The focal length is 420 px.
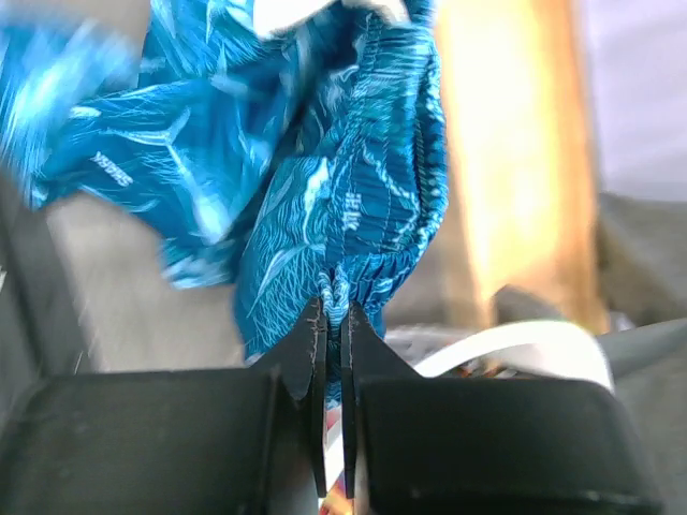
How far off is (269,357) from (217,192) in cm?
22.3

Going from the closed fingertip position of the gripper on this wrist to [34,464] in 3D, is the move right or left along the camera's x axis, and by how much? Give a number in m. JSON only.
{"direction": "left", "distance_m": 0.020}

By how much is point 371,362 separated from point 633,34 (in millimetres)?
711

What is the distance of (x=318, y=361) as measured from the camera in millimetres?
94

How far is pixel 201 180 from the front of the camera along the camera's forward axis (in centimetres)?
28.8

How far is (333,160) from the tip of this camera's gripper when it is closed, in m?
0.059

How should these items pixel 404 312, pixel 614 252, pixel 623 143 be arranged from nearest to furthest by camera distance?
1. pixel 404 312
2. pixel 614 252
3. pixel 623 143

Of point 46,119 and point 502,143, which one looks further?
point 502,143

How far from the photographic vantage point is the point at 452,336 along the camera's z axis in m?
0.424

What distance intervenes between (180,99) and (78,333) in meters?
0.186

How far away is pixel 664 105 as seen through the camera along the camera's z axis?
56.7 centimetres

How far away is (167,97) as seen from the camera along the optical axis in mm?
283

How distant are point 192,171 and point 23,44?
0.138 meters

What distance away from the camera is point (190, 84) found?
0.929ft

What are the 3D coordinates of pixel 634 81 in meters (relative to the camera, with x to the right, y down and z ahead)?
(0.410, -0.249, 0.589)

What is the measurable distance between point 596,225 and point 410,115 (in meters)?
0.479

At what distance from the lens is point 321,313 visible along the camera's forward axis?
12.5 centimetres

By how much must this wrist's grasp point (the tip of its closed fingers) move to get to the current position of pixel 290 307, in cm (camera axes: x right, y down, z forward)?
(-1.9, 0.2, 1.7)

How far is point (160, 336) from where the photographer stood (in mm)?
330

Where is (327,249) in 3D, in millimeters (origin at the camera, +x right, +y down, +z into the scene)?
(-7, -3, 160)

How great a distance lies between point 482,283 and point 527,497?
1.404 feet

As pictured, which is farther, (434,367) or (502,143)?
(502,143)

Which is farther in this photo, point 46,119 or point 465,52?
point 465,52

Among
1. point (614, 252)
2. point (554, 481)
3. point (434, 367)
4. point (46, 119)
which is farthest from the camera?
point (614, 252)

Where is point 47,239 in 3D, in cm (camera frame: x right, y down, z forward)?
(-21.3, -1.2, 29.8)

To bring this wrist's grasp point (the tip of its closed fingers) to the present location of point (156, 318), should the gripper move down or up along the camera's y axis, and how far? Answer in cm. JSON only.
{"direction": "down", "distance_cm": 3.0}

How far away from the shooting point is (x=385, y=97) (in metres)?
0.164
